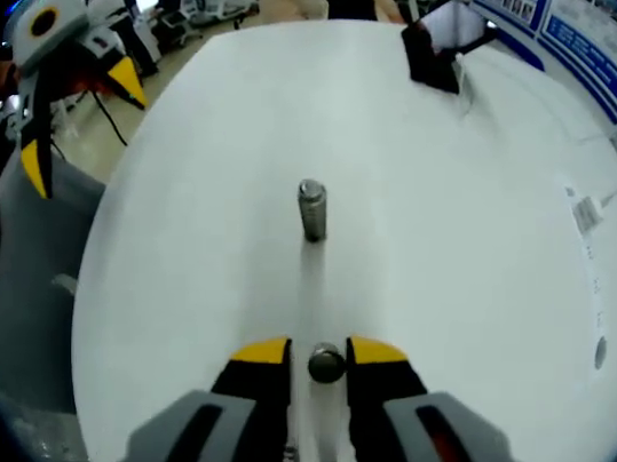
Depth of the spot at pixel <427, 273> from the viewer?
The depth is 151 mm.

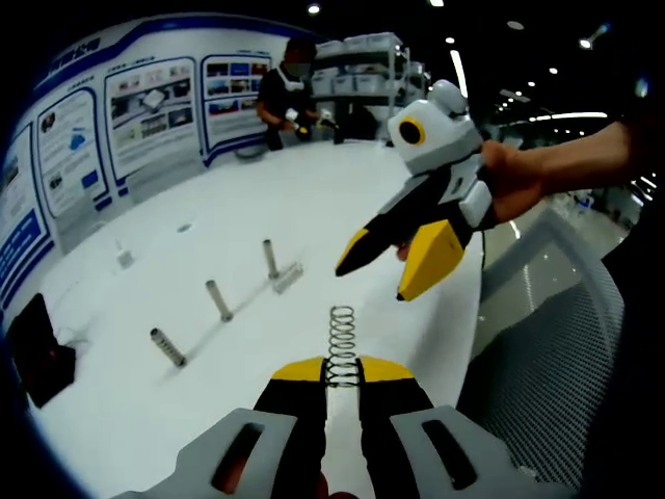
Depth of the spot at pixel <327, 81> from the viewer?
The depth is 2093 mm.

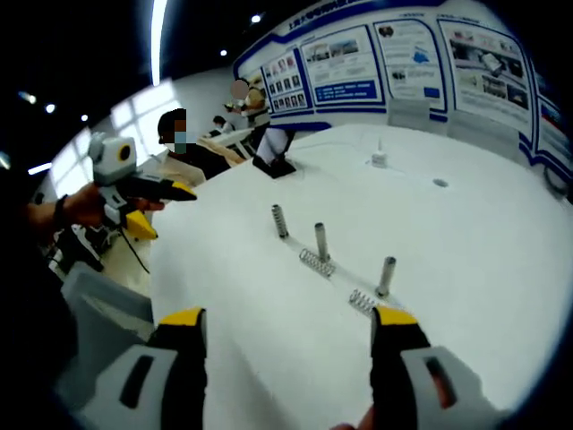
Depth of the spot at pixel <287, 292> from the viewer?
The depth is 217 mm.

